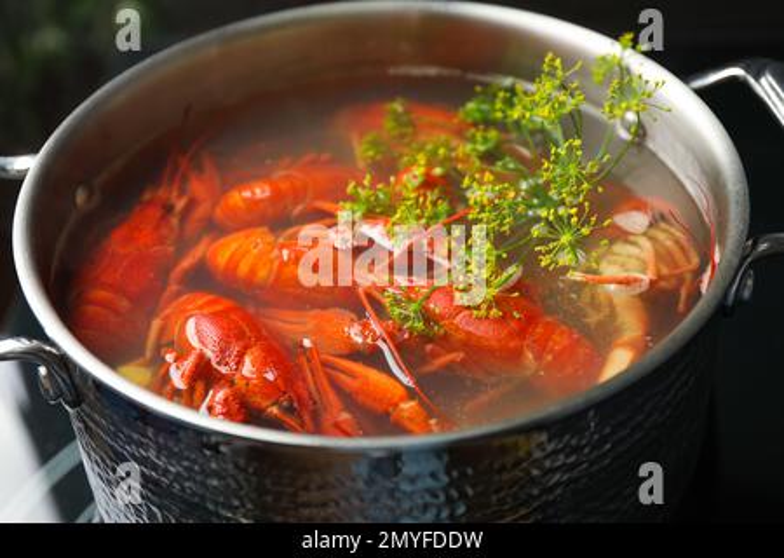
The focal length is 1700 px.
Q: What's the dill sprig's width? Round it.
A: about 6 centimetres
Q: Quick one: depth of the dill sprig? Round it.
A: about 56 centimetres
